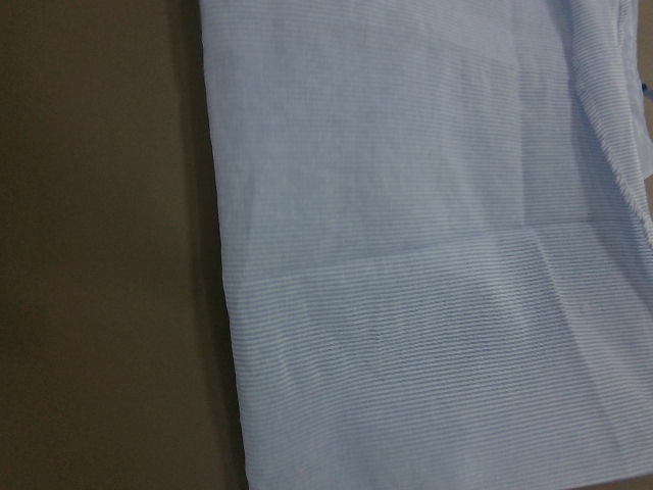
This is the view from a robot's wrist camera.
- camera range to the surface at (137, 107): 22.1 cm
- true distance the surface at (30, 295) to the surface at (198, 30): 14.7 cm
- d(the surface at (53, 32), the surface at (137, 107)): 4.5 cm
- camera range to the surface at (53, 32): 20.5 cm
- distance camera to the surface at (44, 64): 20.3 cm
